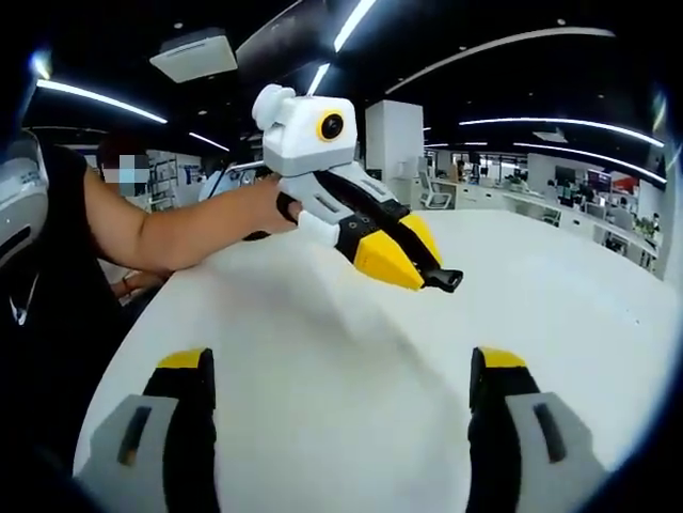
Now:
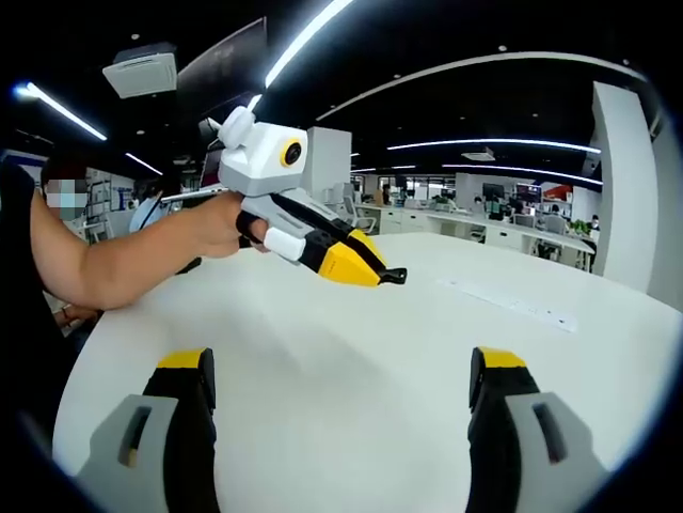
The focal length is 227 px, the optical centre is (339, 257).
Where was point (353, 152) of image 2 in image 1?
[425, 126]
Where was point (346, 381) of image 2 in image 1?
[451, 363]
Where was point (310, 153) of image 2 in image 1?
[381, 126]
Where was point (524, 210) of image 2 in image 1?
[595, 199]
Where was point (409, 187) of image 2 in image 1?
[482, 165]
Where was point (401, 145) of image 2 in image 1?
[473, 121]
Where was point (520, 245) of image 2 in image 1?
[592, 235]
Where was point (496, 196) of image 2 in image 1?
[568, 180]
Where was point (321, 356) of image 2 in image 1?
[424, 333]
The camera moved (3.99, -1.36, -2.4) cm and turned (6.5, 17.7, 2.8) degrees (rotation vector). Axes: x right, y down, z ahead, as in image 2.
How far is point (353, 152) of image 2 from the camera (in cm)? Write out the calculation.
Match in image 1: (425, 126)
Lens distortion: too large to triangulate
Estimated depth ≈ 554.9 cm
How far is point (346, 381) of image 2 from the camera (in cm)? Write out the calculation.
Match in image 1: (451, 363)
Lens distortion: too large to triangulate
Estimated depth ≈ 18.8 cm
